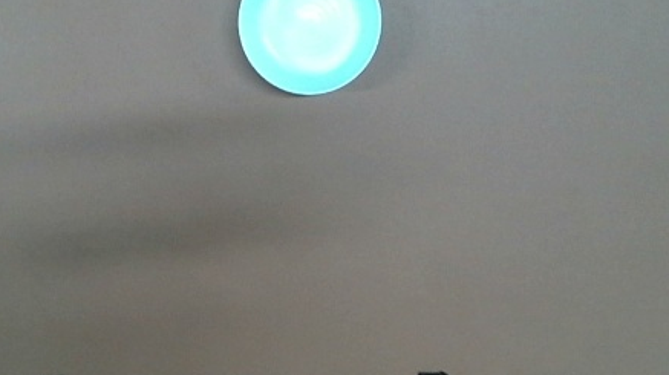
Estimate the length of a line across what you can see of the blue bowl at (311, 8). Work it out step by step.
True size ≈ 12.1 cm
Edges: (239, 21), (380, 21)
Size in pixels = 380 − 239 = 141 px
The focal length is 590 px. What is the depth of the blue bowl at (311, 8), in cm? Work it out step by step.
Distance from the camera = focal length × true size ÷ size in pixels = 590 × 12.1 ÷ 141 = 50.6 cm
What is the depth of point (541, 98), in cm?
54.5
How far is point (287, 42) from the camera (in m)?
0.537
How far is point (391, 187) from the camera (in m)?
0.570
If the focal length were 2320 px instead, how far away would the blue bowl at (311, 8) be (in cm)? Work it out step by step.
Distance from the camera = focal length × true size ÷ size in pixels = 2320 × 12.1 ÷ 141 = 199.1 cm
